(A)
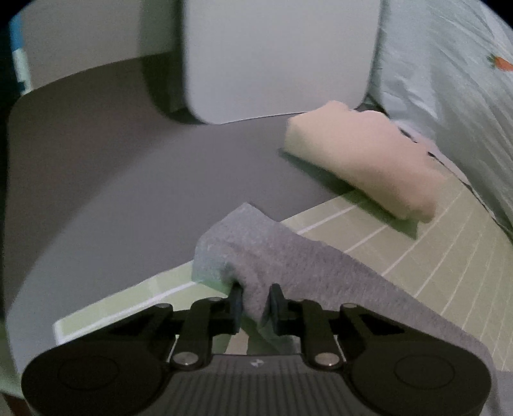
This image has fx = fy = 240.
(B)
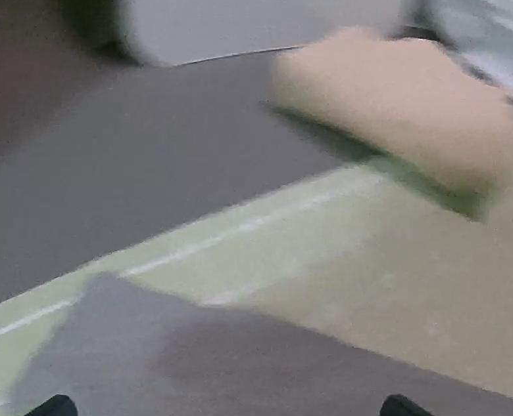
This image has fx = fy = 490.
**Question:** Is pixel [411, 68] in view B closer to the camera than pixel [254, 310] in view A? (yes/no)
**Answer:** No.

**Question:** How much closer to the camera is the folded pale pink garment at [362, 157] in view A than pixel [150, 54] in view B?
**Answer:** 20.4 centimeters.

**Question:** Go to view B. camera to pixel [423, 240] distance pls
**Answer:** 33.3 centimeters.

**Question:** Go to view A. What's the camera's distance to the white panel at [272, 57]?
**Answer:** 28.0 centimeters.

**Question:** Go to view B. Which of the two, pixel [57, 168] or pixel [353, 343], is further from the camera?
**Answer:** Pixel [57, 168].

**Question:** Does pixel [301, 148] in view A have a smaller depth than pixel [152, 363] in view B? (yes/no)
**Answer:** No.

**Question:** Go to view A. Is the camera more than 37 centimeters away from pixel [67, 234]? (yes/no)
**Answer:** No.

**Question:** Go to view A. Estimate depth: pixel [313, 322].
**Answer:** 8.5 centimeters.

